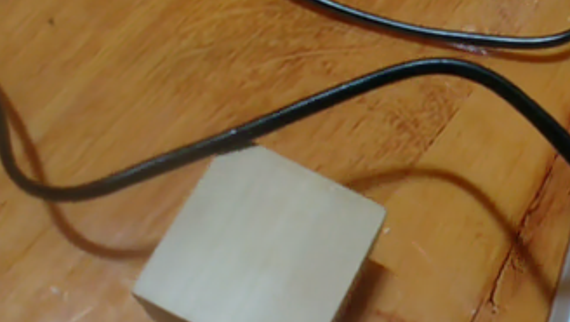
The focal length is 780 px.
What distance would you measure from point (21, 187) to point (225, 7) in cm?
9.6

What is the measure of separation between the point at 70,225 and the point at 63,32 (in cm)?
7.1

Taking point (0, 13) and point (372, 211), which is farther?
point (0, 13)

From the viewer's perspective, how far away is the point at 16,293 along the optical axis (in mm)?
247

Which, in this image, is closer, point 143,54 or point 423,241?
point 423,241

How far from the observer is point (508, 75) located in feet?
0.909

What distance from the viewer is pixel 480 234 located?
0.830 feet

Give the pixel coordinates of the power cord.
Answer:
[543,117]

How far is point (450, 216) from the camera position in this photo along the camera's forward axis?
0.256 metres

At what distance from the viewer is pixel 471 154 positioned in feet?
0.869

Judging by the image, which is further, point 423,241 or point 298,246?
point 423,241

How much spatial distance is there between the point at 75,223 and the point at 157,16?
0.080 metres

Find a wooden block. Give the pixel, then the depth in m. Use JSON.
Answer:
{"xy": [258, 258], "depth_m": 0.199}

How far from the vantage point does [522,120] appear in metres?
0.270

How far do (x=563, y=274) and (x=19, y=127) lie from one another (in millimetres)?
183

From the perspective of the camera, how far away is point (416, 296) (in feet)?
0.802

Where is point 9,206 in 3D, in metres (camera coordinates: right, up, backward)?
(-0.087, -0.015, -0.259)

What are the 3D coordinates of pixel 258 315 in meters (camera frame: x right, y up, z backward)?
(-0.007, -0.038, -0.194)

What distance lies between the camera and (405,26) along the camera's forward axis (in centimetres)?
28.0
